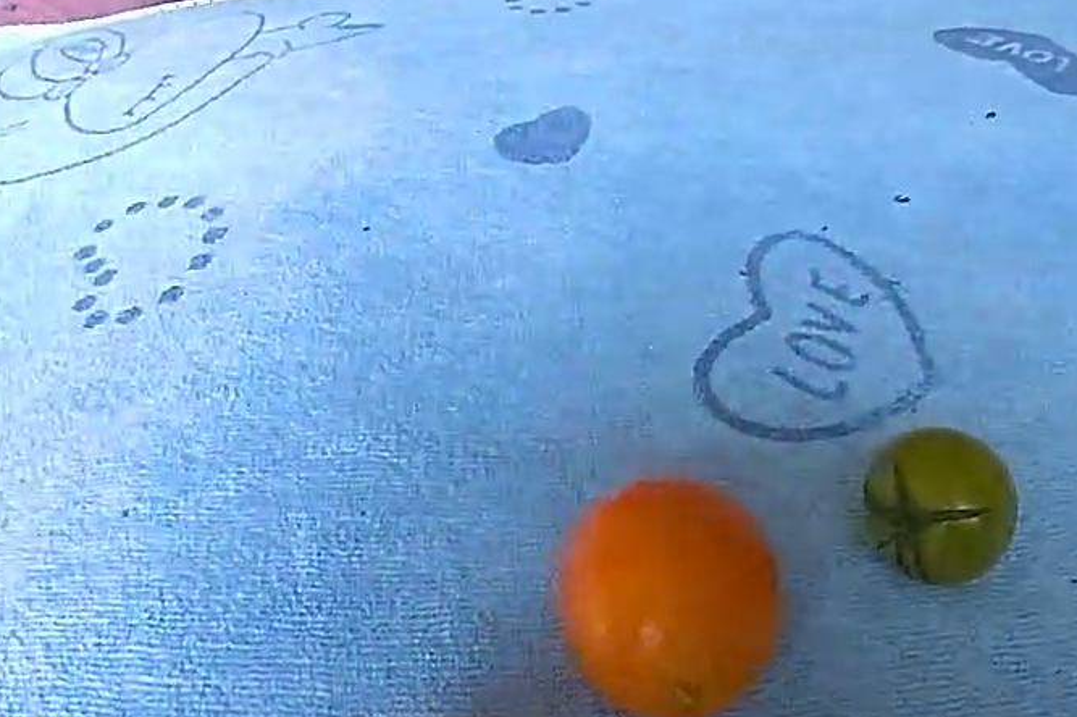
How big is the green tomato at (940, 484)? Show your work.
Physical size ≈ 2.9 cm
Edges: (940, 428), (940, 585)
Size in pixels = 585 − 428 = 157 px
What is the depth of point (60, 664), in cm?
17.1
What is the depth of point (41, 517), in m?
0.196
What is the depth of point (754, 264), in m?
0.253
